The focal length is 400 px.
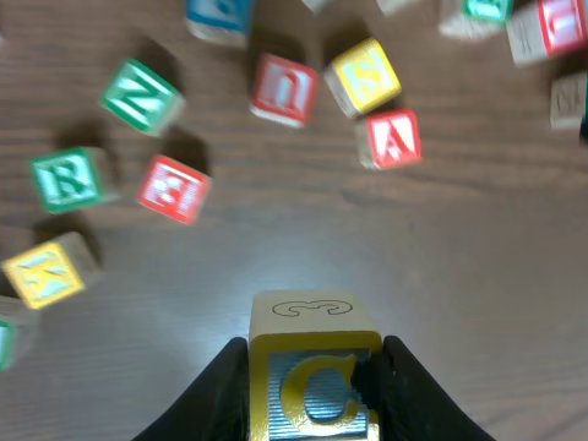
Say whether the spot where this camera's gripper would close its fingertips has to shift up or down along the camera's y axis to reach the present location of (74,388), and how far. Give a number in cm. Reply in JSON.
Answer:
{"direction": "down", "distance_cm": 7.7}

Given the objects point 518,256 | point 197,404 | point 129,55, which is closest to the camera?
point 197,404

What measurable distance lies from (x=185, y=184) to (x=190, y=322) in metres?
0.098

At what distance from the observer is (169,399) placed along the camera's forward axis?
273 millimetres

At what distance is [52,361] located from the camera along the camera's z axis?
25.9cm

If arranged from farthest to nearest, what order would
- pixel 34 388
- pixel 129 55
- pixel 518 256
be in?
pixel 518 256
pixel 34 388
pixel 129 55

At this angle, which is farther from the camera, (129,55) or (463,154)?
(463,154)

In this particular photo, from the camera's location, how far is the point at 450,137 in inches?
10.58

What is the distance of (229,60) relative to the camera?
243 mm

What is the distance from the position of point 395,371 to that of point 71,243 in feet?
0.715

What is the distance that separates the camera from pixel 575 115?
254 mm

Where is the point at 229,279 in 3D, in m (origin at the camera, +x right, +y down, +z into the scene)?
(-0.042, 0.039, 0.265)

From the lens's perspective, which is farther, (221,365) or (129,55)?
(129,55)

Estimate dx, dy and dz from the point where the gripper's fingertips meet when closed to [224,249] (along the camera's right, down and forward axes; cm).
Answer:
(-4.7, -1.5, 16.6)

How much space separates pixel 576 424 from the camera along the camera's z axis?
12.68 inches

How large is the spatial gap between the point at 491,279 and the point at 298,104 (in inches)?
7.60

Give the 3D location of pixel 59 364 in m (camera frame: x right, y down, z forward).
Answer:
(-0.151, 0.093, 0.260)

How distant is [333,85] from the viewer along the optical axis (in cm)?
24.2

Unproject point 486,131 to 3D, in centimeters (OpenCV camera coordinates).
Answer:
(13.4, -6.2, 27.1)

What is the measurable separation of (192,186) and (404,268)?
0.509 ft

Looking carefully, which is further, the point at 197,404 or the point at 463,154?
the point at 463,154

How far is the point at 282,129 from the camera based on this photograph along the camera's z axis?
0.254 meters

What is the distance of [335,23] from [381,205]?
12.0 cm

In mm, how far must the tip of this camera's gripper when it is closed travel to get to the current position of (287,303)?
17

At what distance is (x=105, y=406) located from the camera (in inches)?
10.55

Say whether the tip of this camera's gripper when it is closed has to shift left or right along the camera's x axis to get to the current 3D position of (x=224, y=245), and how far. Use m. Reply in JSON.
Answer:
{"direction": "left", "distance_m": 0.047}

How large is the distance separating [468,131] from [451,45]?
0.058 meters
